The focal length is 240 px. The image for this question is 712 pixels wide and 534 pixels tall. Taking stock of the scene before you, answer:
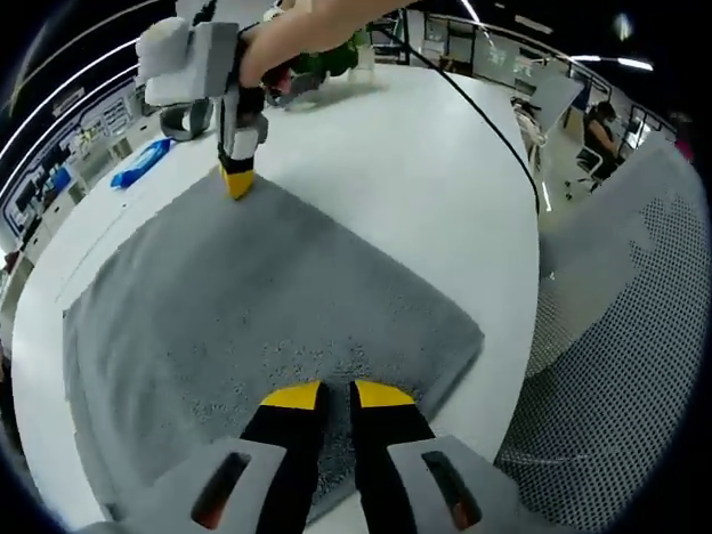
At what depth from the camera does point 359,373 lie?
11.9cm

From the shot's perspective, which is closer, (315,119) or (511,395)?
(511,395)

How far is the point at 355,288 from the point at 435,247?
76 millimetres

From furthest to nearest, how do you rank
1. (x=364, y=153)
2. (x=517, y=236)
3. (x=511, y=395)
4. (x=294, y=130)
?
1. (x=294, y=130)
2. (x=364, y=153)
3. (x=517, y=236)
4. (x=511, y=395)

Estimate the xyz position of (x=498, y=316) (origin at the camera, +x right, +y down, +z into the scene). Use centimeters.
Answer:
(10.2, 3.5, 14.8)

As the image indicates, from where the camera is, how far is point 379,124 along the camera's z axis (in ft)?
1.155

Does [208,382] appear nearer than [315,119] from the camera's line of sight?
Yes

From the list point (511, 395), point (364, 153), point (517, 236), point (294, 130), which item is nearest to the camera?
point (511, 395)

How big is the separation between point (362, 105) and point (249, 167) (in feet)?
1.202

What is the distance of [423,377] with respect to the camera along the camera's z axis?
0.376 feet

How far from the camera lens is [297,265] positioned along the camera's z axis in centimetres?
17.4

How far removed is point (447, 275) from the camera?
0.170 meters

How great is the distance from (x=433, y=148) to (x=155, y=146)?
0.642 m

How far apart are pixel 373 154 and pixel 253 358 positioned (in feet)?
0.865

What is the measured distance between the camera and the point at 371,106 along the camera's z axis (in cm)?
42.6

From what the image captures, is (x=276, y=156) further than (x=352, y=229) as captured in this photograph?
Yes

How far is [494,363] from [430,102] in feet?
1.918

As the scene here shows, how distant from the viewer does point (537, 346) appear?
0.440 feet

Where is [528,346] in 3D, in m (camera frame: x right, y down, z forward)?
(0.123, 0.055, 0.132)

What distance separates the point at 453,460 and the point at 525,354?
0.122m

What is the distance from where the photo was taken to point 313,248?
182 mm

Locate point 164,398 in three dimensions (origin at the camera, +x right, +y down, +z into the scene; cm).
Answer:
(-13.1, 9.1, 10.8)

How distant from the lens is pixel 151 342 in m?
0.133
